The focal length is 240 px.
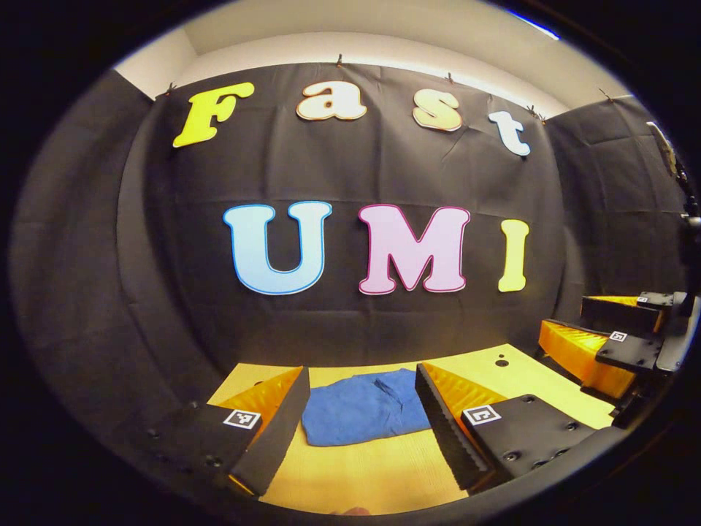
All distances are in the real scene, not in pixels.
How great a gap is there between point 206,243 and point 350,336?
0.552 metres

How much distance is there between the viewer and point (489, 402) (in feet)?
0.239

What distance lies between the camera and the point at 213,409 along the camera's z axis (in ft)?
0.214

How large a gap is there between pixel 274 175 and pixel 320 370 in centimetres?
70.6

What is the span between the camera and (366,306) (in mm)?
682

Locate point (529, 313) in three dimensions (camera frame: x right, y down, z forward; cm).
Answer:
(72.8, 22.6, 72.3)

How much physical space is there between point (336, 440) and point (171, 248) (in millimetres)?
772

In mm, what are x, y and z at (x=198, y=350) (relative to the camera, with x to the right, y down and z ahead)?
(-586, 373, 696)

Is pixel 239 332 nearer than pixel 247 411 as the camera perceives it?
No

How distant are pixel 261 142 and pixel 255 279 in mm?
464

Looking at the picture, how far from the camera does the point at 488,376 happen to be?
56.1cm

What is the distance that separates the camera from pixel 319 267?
64.7 cm

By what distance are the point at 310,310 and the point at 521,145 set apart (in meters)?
1.046

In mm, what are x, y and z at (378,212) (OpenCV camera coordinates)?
(77, -160, 629)

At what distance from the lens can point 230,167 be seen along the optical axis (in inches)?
22.67

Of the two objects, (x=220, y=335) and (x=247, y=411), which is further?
(x=220, y=335)

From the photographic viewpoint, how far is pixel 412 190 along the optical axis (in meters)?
0.630

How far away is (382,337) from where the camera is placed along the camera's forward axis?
0.703 metres

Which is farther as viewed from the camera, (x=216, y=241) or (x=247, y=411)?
(x=216, y=241)

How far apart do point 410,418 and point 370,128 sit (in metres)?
0.900

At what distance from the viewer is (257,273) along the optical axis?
632 millimetres
